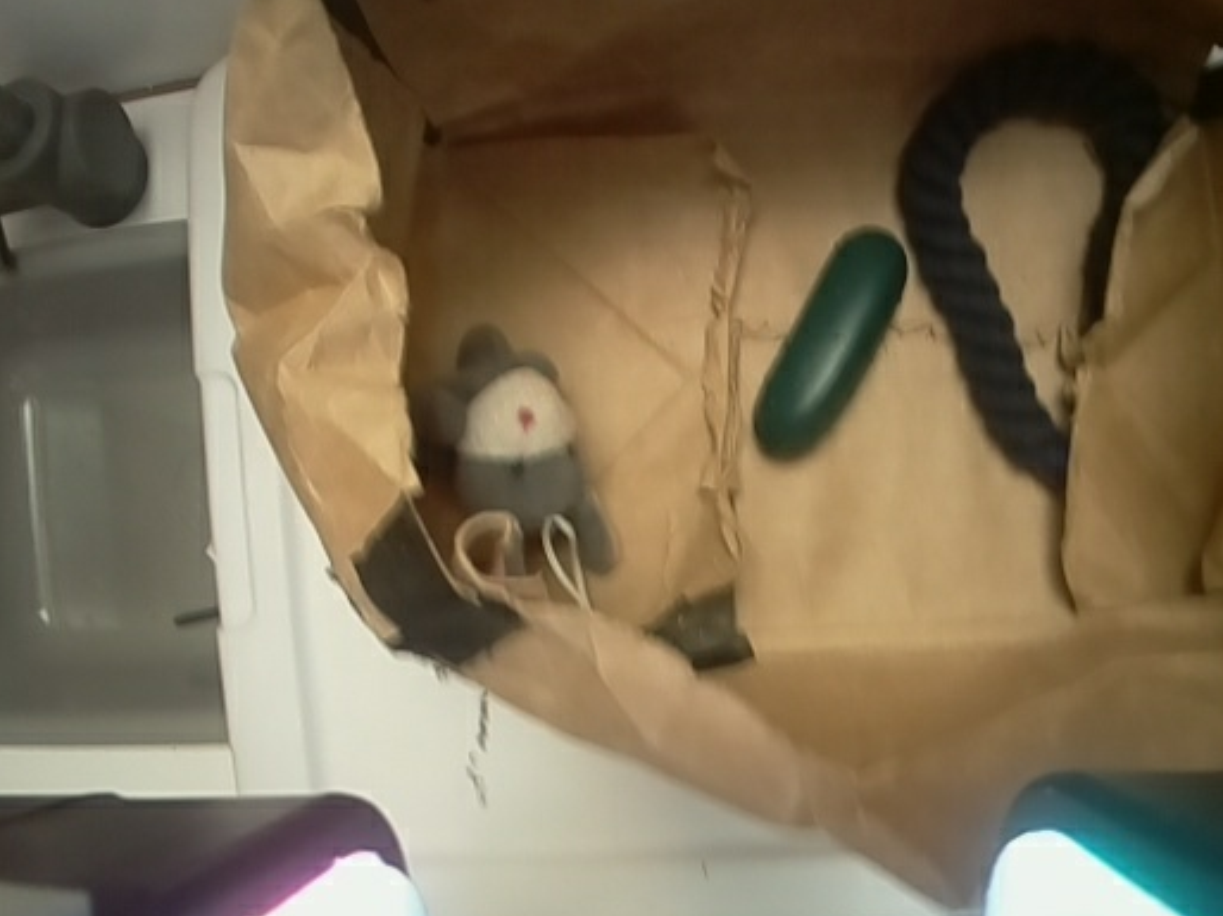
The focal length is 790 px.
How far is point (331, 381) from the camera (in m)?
0.134
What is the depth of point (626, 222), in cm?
23.5
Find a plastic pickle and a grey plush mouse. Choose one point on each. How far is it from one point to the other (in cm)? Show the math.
Plastic pickle: pixel (833, 343), depth ≈ 22.3 cm
Grey plush mouse: pixel (522, 448), depth ≈ 20.0 cm
Offset across the image ≈ 9.1 cm
Depth offset = 22.3 - 20.0 = 2.3 cm
Total distance = √(offset across the image² + depth offset²) = √(9.1² + 2.3²) = 9.4 cm
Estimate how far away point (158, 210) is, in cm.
26.1
